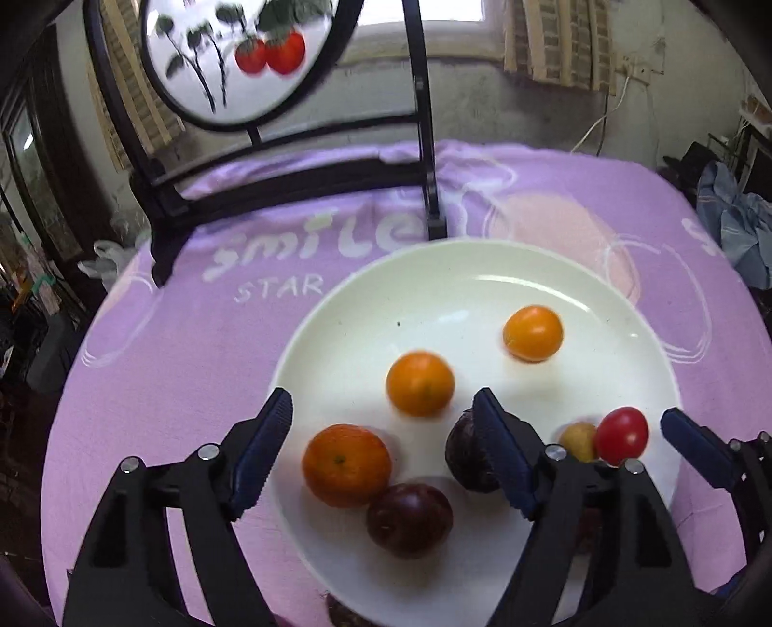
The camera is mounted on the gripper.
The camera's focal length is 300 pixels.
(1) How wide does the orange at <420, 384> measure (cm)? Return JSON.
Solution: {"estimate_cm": 3.8}
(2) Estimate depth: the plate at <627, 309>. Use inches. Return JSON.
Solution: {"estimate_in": 6.2}
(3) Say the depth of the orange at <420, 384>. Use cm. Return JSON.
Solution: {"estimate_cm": 14.8}
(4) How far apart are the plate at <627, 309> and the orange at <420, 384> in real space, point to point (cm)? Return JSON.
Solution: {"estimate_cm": 16.1}
